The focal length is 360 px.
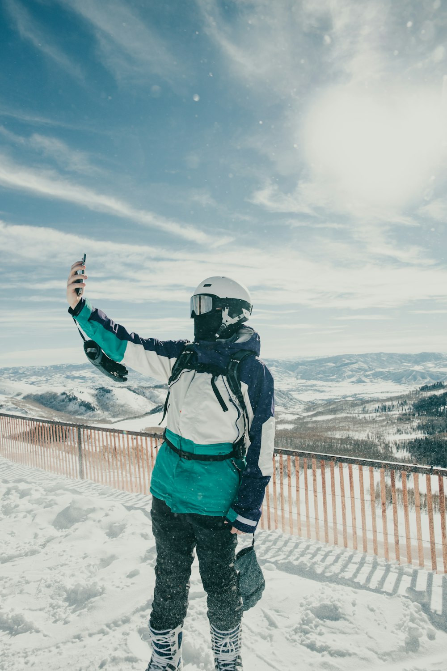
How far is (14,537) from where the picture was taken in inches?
190

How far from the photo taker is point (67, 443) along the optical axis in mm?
9484

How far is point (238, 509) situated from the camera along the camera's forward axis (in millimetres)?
2092

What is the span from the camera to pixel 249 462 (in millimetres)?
2178

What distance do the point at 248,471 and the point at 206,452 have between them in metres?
0.27

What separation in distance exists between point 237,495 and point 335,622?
198cm

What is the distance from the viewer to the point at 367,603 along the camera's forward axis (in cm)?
338

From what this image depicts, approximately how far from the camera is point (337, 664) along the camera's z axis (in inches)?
104

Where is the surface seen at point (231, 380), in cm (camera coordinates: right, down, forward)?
(5, 28, 221)

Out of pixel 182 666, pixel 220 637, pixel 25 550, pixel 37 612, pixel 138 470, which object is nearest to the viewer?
pixel 220 637

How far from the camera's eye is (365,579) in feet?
12.9

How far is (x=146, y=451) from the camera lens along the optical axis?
7.70 m

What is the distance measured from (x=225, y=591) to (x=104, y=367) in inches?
62.3

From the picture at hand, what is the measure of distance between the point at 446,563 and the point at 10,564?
5.00m

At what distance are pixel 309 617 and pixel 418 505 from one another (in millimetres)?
2115

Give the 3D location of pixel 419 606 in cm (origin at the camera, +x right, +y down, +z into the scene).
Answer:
(185, 256, 337)

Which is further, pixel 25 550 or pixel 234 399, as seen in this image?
pixel 25 550

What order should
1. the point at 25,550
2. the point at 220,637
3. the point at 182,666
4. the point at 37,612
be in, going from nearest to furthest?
1. the point at 220,637
2. the point at 182,666
3. the point at 37,612
4. the point at 25,550

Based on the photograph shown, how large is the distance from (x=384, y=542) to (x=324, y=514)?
31.7 inches

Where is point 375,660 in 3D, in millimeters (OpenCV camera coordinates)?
(1142, 2436, 2678)

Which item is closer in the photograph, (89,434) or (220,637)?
(220,637)

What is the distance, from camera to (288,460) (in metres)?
5.45

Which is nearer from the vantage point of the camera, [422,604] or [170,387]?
[170,387]
